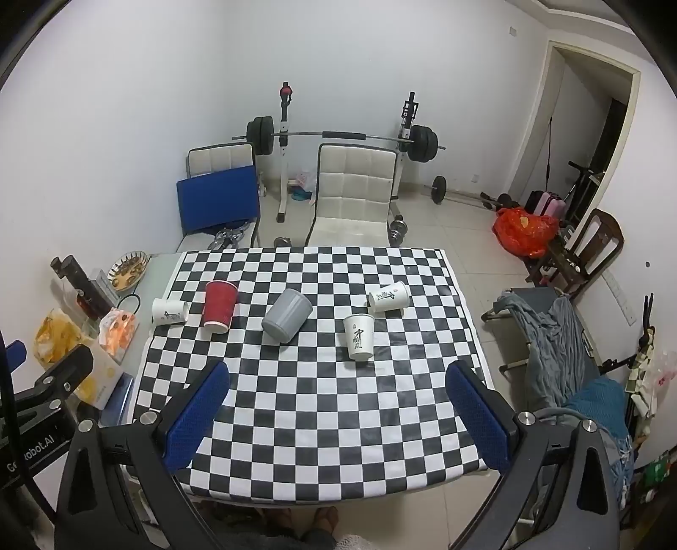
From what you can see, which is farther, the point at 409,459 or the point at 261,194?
the point at 261,194

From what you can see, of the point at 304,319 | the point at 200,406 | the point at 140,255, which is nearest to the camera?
the point at 200,406

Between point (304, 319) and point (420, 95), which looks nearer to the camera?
point (304, 319)

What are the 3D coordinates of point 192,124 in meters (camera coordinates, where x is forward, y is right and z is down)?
(1.178, -0.870, -0.984)

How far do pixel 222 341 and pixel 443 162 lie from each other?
269.9cm

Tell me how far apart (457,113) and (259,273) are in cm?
248.2

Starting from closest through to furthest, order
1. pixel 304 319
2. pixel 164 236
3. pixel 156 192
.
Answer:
pixel 304 319 < pixel 156 192 < pixel 164 236

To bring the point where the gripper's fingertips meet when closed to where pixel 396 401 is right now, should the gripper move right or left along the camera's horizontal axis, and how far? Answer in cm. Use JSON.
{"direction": "right", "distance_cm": 13.2}

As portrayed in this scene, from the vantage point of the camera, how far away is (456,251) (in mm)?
2032

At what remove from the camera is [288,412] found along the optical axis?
1.636ft

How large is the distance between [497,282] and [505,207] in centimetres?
109.6

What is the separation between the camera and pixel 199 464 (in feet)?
1.293

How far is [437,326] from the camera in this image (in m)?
0.662

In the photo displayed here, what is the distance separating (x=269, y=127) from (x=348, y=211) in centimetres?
102.6

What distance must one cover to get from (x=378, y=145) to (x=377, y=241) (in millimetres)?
1307

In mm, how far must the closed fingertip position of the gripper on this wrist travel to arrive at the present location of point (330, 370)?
464

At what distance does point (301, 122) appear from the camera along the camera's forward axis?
2000 mm

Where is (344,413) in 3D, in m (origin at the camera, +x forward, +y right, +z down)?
(0.506, 0.017, 0.266)

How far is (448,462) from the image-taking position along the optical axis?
0.431 m

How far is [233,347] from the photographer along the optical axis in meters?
0.584

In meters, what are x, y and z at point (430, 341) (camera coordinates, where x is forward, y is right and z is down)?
(0.632, 0.242, 0.139)

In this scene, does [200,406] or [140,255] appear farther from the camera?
[140,255]

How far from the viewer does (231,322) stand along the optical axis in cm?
62.8

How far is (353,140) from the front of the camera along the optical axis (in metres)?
1.983

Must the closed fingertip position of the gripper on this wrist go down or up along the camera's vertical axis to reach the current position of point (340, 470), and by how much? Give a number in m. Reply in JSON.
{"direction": "down", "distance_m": 0.324}

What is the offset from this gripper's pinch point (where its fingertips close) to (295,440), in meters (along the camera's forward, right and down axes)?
(0.330, -0.082, 0.273)

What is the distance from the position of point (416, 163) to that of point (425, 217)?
2.041 ft
